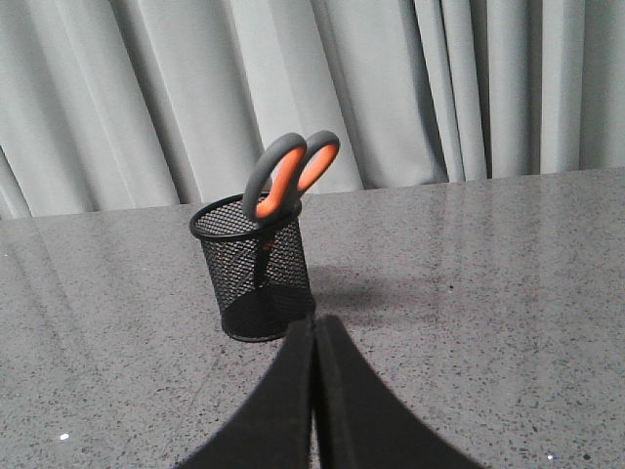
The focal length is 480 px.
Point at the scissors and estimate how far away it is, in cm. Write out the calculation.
Pixel: (294, 151)
Opposite edges: (248, 218), (318, 132)
Apparent size = √((318 - 248)² + (218 - 132)²) = 111 px
Actual size ≈ 7.4 cm
Distance = focal length · actual size / apparent size = 480 · 7.4 / 111 = 32.0 cm
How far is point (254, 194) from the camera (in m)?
0.298
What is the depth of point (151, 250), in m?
0.585
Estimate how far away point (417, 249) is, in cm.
47.6
